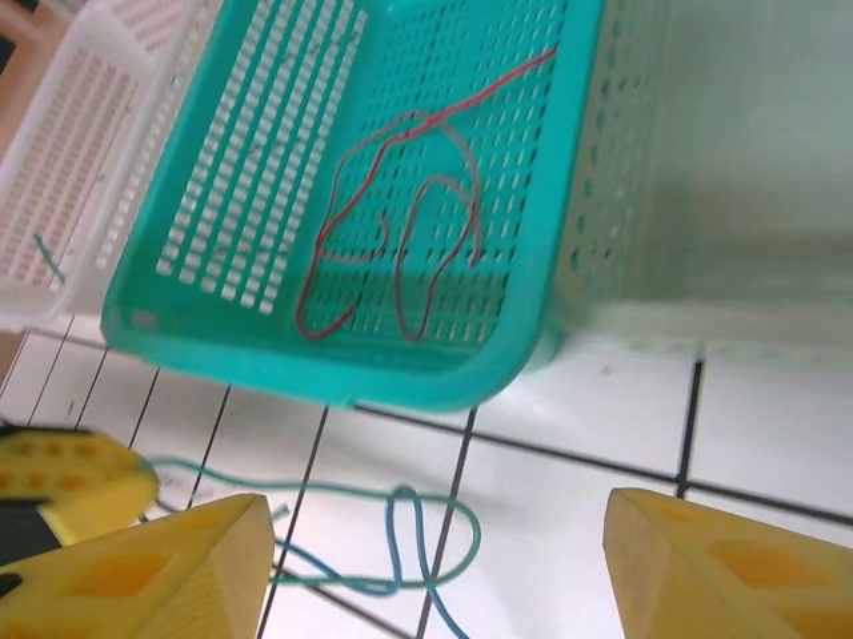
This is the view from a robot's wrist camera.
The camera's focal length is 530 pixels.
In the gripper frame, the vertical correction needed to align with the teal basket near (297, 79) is 6 centimeters up.
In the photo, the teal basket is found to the left of the gripper.
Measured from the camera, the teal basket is 37 centimeters away.
